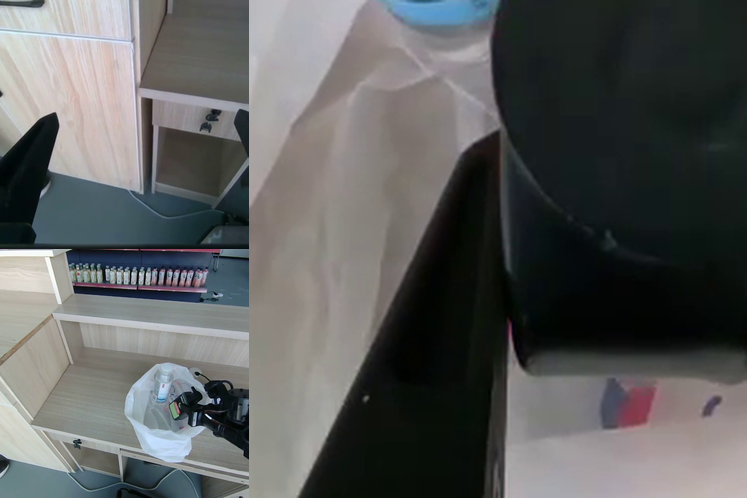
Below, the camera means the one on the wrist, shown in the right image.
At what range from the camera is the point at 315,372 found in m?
0.230

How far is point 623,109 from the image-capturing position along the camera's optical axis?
0.065 meters

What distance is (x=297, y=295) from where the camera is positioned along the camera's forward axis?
233 mm

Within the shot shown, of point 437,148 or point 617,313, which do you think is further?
point 437,148

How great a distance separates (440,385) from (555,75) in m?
0.038

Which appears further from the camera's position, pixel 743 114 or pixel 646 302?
pixel 646 302

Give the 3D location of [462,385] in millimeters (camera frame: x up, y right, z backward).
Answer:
(-15, -4, -84)

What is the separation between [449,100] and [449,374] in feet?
0.519

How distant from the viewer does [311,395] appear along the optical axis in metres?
0.229

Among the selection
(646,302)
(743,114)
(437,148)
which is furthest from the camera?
(437,148)

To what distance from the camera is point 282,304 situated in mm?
234

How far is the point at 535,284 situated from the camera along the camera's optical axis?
0.092m

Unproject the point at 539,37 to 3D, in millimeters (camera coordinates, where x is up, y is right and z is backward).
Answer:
(19, 4, -66)

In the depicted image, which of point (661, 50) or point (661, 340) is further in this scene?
point (661, 340)

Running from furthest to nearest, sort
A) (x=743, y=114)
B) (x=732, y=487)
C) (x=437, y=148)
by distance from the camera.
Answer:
(x=437, y=148), (x=732, y=487), (x=743, y=114)

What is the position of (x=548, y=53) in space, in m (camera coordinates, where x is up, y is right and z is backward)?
(0.018, 0.005, -0.066)

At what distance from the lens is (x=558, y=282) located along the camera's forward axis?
9.2 centimetres

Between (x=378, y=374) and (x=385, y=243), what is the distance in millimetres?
144

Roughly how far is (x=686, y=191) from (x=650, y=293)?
0.028 metres

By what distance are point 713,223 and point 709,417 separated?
104 mm

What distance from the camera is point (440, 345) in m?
0.089

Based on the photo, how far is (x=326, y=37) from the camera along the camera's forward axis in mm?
231
